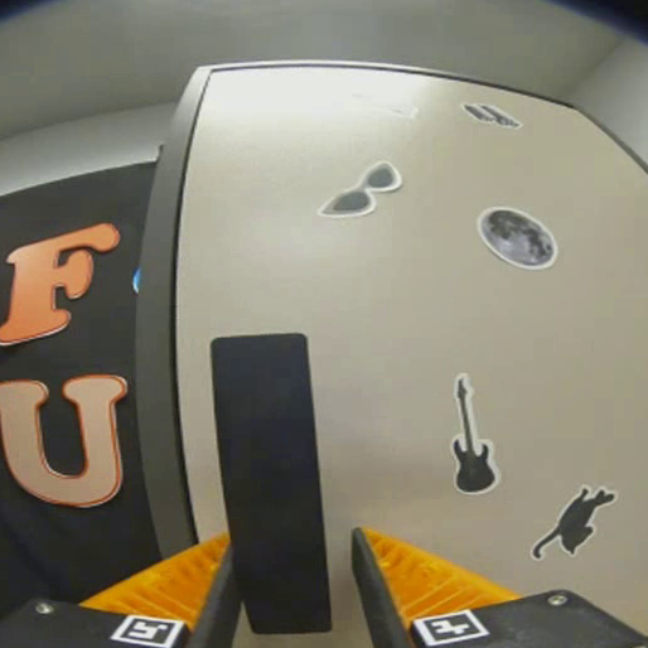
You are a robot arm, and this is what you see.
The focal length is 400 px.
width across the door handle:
32 millimeters.
